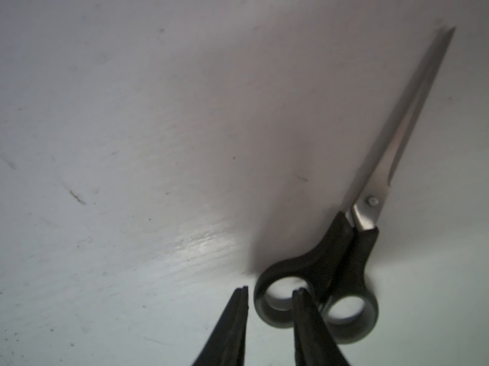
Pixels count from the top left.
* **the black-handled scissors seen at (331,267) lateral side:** right
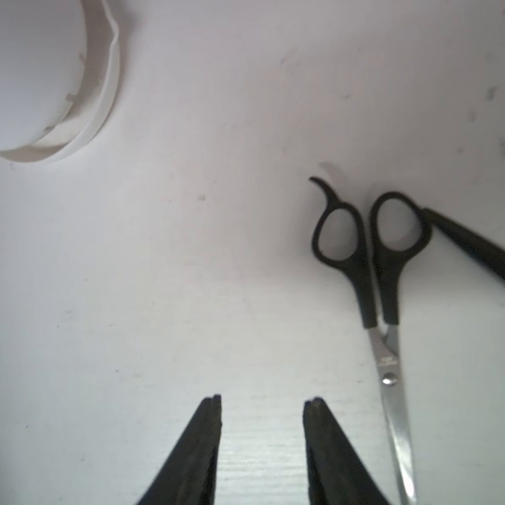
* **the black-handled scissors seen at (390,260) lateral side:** right
